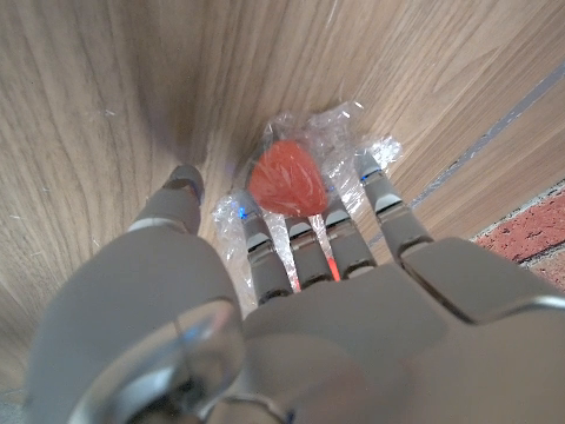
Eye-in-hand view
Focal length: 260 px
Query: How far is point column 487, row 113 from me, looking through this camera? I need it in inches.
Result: 8.1 inches
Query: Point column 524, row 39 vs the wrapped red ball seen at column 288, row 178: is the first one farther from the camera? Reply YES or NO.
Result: YES
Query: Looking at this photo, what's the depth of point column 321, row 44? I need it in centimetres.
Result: 12.6 centimetres
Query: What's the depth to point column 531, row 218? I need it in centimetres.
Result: 40.4 centimetres
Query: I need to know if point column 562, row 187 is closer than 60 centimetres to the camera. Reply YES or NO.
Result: YES
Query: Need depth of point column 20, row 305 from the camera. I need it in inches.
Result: 8.6 inches
